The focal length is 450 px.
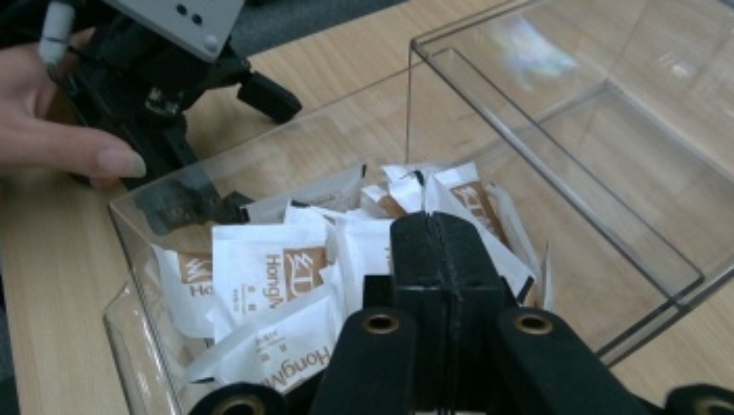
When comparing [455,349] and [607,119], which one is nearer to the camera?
[455,349]

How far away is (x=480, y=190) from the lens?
0.228 meters

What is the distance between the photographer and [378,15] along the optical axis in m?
0.415

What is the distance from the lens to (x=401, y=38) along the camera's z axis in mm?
395

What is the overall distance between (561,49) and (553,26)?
3.1cm

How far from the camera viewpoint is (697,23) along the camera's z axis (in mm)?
268

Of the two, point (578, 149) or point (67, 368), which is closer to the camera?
point (67, 368)

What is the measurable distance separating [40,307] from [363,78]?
26.5 cm

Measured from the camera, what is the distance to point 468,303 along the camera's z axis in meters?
0.077

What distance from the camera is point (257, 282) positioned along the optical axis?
0.627 feet

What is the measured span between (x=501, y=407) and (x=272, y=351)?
0.118 meters

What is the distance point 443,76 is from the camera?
0.650 ft

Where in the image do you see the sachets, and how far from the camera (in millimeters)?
(272, 274), 194 millimeters

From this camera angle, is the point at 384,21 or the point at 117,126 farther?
the point at 384,21

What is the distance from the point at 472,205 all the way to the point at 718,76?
0.628 feet

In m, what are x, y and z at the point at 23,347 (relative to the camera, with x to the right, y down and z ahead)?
(-0.187, 0.076, 0.253)

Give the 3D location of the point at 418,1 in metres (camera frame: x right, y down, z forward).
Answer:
(0.048, -0.193, 0.426)

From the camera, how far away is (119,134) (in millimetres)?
228
